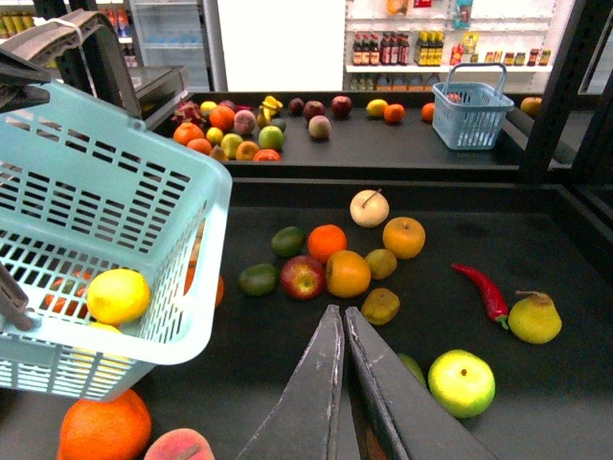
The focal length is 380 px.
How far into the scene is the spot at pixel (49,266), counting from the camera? Looks like 49.6 cm.
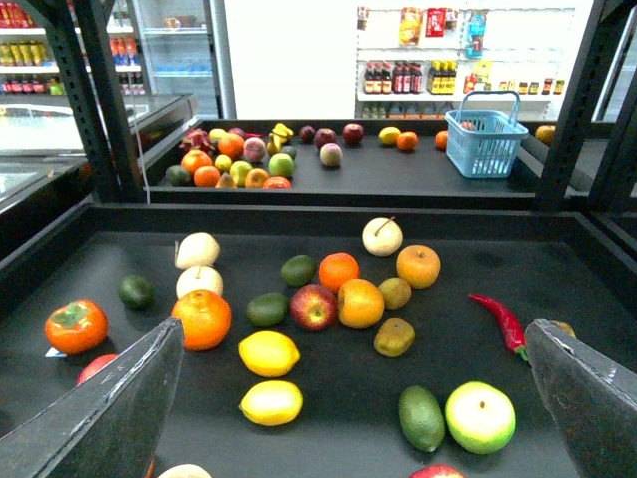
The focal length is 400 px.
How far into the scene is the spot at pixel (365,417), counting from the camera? Looks like 55.9 cm.
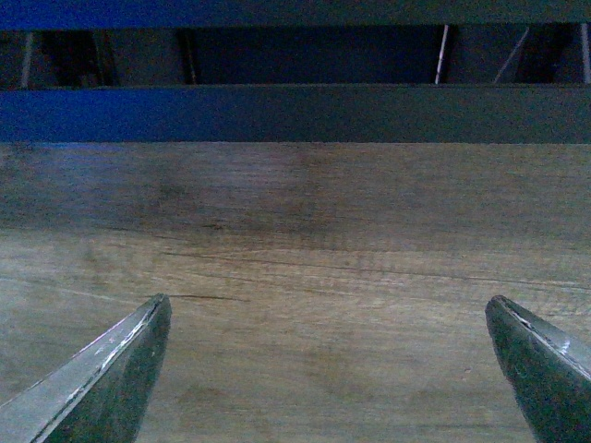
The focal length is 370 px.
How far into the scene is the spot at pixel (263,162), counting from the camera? Looks like 23.5 cm.
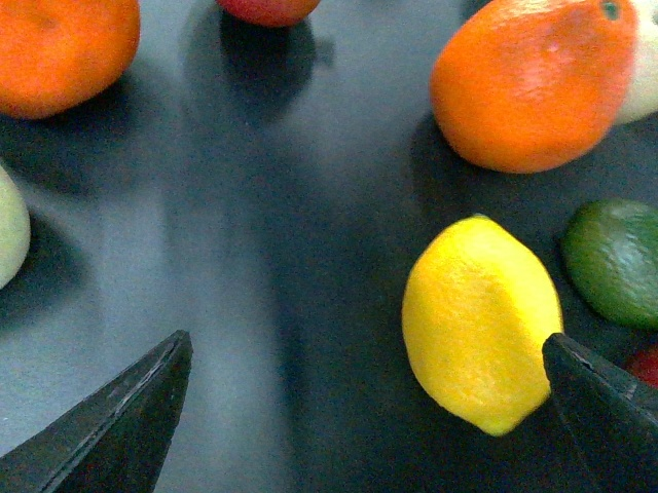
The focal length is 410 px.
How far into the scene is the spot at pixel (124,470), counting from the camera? Looks like 7.3 cm.
